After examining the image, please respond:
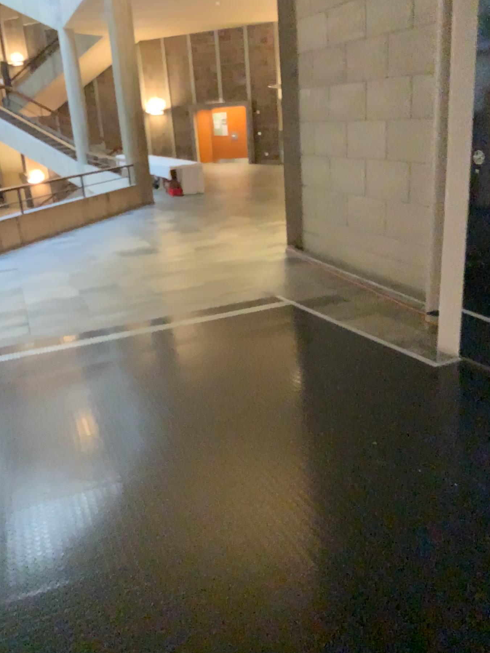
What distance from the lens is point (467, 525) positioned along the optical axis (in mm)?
2269

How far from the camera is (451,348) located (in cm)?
403

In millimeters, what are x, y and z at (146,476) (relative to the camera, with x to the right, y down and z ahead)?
(-478, 724, 2843)

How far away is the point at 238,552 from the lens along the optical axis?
2.24 metres

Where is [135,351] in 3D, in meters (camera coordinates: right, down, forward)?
(-0.87, 0.19, 4.65)

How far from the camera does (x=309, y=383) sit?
3.74 meters

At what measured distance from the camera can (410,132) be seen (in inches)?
177

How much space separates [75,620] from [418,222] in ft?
12.3

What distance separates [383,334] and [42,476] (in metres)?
2.72

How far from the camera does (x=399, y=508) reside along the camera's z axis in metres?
2.40

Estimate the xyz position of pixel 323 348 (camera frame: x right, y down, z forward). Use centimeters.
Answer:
(58, 16, 435)

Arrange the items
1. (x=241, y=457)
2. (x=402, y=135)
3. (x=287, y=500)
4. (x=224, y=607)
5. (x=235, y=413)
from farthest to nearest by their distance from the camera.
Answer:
1. (x=402, y=135)
2. (x=235, y=413)
3. (x=241, y=457)
4. (x=287, y=500)
5. (x=224, y=607)

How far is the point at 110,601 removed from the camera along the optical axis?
2.05 meters

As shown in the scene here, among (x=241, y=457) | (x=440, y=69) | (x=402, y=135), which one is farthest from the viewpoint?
(x=402, y=135)

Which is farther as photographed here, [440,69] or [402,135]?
[402,135]

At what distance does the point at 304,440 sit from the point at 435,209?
237cm

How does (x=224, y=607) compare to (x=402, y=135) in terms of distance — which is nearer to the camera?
(x=224, y=607)

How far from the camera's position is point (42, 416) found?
12.0 feet

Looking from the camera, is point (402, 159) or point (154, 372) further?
point (402, 159)

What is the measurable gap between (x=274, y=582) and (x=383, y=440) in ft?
3.66

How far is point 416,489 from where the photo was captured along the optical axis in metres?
2.52

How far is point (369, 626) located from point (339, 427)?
1.37m

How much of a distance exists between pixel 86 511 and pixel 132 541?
1.13ft
